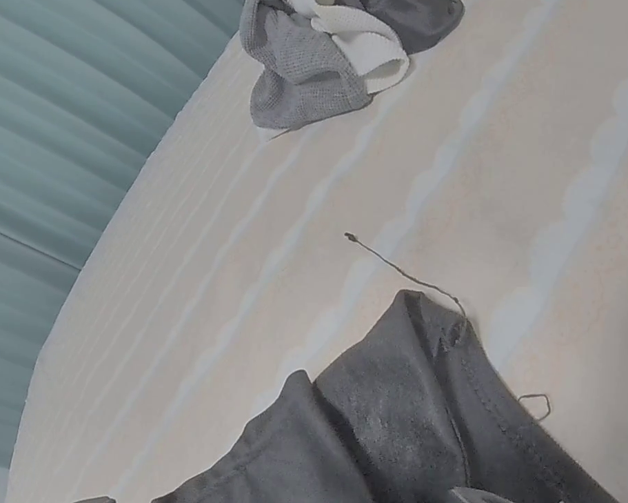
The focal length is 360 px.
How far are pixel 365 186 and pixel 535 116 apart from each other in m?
0.10

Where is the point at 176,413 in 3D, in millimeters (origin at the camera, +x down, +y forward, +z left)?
(118, 234, 101)

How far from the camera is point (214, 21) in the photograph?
1.31 meters

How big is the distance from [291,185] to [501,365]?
207mm

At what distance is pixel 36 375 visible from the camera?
3.306 ft

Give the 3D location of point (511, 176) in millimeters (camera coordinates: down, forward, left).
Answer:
(-36, 152, -88)

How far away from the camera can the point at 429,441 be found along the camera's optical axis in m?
0.11

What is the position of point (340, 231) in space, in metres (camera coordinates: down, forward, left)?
(-0.012, 0.213, -0.016)

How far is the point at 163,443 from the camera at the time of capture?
22.5 centimetres

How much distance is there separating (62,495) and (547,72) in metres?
0.63

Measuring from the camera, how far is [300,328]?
19.2 cm

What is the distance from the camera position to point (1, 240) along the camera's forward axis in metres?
1.22

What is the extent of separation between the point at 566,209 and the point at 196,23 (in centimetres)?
156.5

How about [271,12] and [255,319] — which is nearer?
[255,319]

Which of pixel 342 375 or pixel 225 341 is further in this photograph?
pixel 225 341

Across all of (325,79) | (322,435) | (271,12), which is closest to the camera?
(322,435)

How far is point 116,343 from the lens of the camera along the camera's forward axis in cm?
41.7

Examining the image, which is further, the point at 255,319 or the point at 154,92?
the point at 154,92

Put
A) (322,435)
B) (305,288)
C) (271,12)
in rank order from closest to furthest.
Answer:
1. (322,435)
2. (305,288)
3. (271,12)

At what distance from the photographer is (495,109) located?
17.8cm

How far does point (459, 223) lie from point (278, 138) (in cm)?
23.5

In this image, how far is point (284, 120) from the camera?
1.063ft

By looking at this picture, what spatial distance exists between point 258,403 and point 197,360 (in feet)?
0.29
